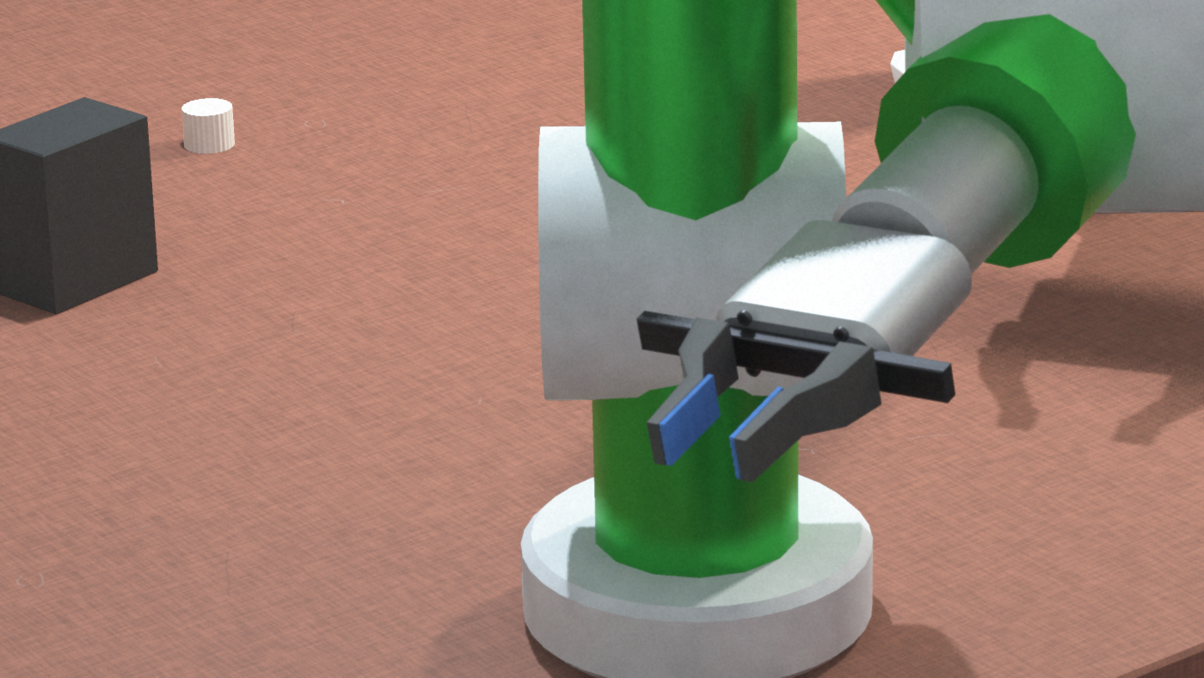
Say the depth of the box at [75, 205]. A rough figure will do.

1.8 meters

Please report the distance between the lens and the cap at [208, 126]. A rough figure will do.

2.0 meters

please estimate depth for point [60, 200]
A rough figure will do.

1.8 meters

So how far away from us is point [387, 110] in this picture? A rough figure will do.

2.1 meters

